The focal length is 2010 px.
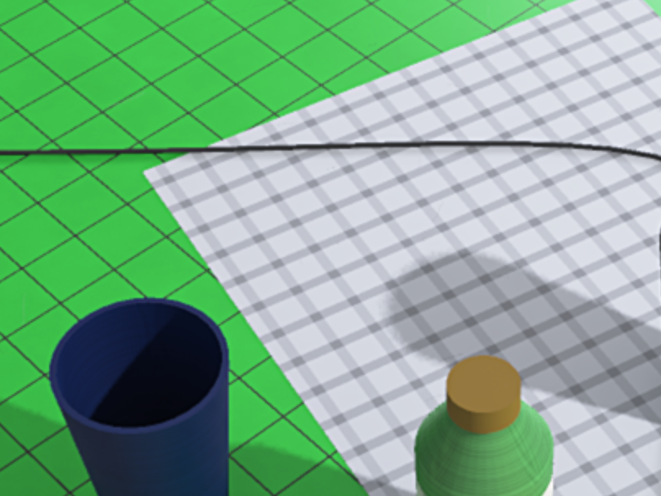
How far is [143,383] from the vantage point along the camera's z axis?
895 mm

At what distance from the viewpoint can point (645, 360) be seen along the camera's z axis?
967 mm

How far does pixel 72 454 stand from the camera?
37.41 inches

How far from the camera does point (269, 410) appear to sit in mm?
961

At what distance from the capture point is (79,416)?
2.701ft

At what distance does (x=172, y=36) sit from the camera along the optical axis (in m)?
1.158

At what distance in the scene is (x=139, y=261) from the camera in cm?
103.6
